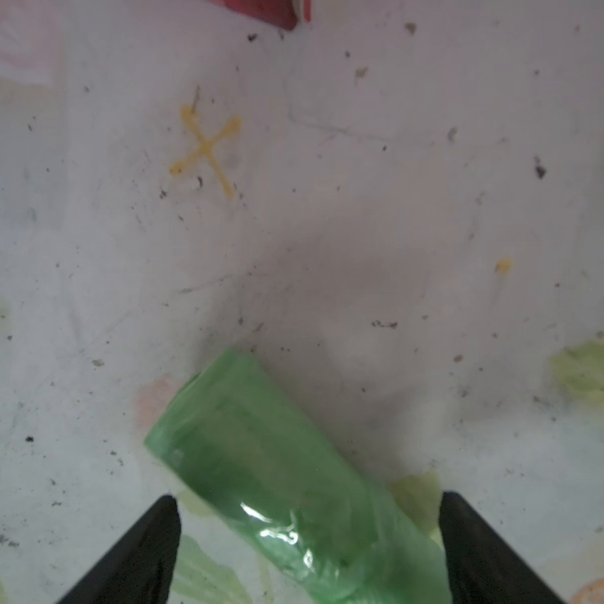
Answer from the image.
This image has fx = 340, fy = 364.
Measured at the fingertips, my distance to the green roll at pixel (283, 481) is 0.013 metres.
